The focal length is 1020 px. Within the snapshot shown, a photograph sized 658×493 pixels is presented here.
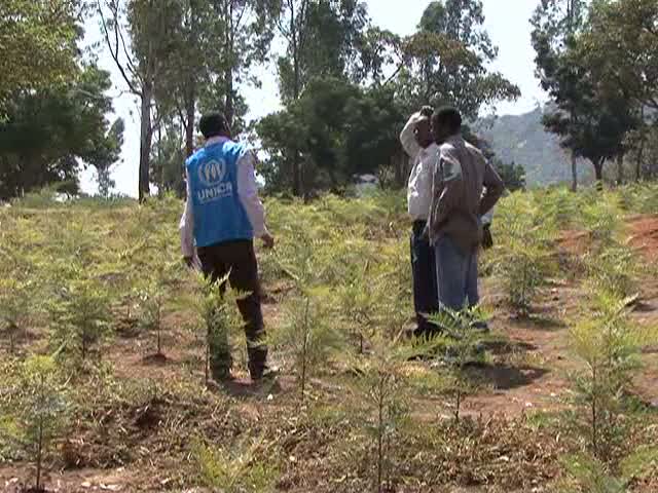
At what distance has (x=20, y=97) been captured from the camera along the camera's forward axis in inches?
1416

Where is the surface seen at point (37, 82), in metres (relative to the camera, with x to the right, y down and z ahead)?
(-5.85, -3.29, 20.42)

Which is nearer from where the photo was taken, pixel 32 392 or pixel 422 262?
pixel 32 392

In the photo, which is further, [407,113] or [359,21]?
[359,21]

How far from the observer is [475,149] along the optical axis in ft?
21.1

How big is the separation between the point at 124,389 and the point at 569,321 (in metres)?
2.27

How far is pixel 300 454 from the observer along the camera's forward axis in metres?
4.45

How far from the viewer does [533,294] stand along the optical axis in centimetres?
832

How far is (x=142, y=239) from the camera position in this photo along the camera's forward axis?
11.5 metres

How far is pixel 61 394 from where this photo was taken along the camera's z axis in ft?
13.7

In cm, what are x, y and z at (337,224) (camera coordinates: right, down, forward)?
(12, -31, 1436)

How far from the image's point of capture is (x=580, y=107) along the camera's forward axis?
37.3 metres

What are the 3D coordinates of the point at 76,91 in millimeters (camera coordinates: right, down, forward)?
(-9381, -5751, 37812)

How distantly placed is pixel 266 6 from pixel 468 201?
3683 centimetres

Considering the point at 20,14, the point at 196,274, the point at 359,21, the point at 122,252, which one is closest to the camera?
the point at 196,274

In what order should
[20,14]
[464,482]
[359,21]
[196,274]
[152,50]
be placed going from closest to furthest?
1. [464,482]
2. [196,274]
3. [20,14]
4. [152,50]
5. [359,21]

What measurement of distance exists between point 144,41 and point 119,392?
29139 mm

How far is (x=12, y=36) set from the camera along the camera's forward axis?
18281 mm

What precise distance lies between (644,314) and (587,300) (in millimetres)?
452

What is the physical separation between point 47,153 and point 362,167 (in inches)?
452

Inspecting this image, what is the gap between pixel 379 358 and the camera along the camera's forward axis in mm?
4129

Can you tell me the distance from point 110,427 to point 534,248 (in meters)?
4.21

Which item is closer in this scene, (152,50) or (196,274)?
(196,274)
